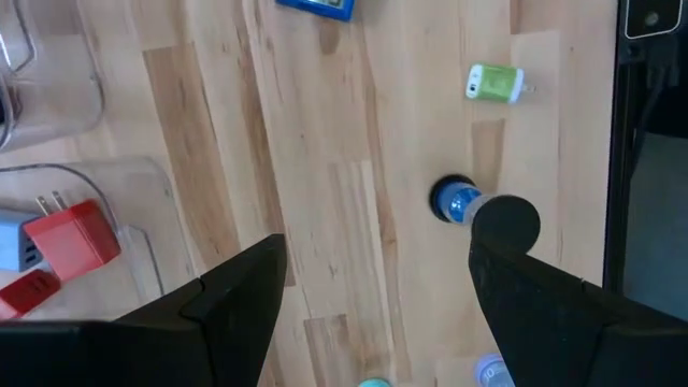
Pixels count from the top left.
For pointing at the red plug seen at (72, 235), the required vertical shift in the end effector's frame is down.
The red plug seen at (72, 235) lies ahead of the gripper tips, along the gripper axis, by 159 millimeters.
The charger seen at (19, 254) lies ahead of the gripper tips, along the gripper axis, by 153 millimeters.
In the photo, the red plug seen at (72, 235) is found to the left of the gripper.
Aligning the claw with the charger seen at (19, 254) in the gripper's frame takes 280 millimeters to the left and 87 millimeters down.
